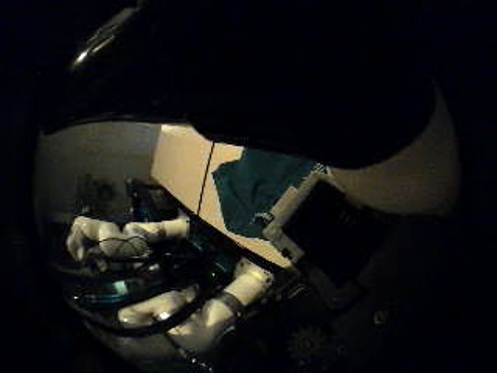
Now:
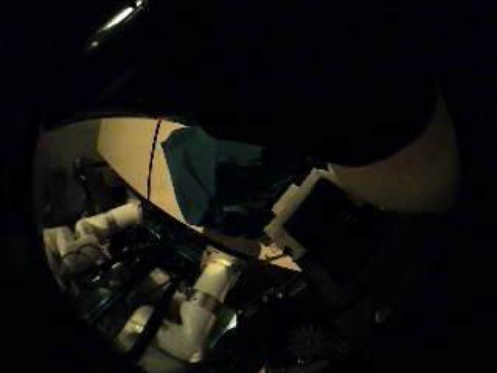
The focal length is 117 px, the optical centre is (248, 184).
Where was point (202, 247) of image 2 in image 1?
[237, 260]
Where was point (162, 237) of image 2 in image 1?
[203, 249]
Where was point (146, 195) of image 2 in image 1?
[195, 211]
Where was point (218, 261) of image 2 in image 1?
[249, 273]
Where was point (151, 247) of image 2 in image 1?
[190, 258]
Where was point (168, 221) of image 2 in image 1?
[211, 235]
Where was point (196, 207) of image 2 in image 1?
[236, 219]
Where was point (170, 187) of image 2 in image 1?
[217, 205]
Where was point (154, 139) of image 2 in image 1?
[206, 169]
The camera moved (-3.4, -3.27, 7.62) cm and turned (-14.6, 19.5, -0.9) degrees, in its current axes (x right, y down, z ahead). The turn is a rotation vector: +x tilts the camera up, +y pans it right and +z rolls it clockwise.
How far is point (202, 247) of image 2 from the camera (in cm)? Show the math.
In image 1: (237, 260)
Lens distortion: too large to triangulate
Depth ~ 34.7 cm
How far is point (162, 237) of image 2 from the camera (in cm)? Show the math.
In image 1: (203, 249)
Lens distortion: too large to triangulate
Depth ~ 39.4 cm
